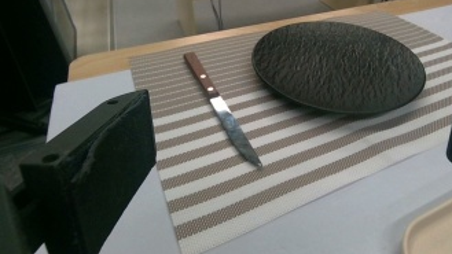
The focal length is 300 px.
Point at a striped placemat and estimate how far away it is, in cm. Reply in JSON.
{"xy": [323, 150], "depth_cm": 28.0}
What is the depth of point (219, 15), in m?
2.153
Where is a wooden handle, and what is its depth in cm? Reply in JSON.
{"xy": [191, 59], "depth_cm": 38.0}
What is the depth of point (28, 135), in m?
1.170
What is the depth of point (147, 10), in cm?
220.3
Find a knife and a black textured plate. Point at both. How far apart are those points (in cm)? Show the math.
Knife: at (235, 133), depth ~ 28.6 cm
Black textured plate: at (333, 63), depth ~ 38.5 cm
Difference across the image ~ 13.8 cm
Depth difference = 38.5 - 28.6 = 9.9 cm
Distance = sqrt(difference across the image**2 + depth difference**2) = sqrt(13.8**2 + 9.9**2) = 17.0 cm
